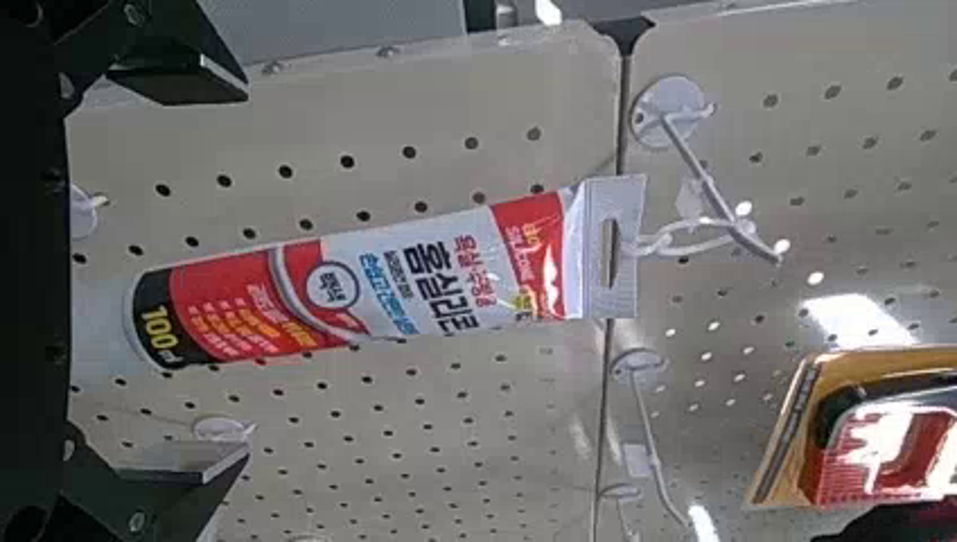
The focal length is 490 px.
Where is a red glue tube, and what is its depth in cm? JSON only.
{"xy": [484, 267], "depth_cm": 14.4}
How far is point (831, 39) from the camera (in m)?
0.212
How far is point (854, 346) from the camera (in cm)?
34.1
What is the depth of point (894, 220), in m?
0.275
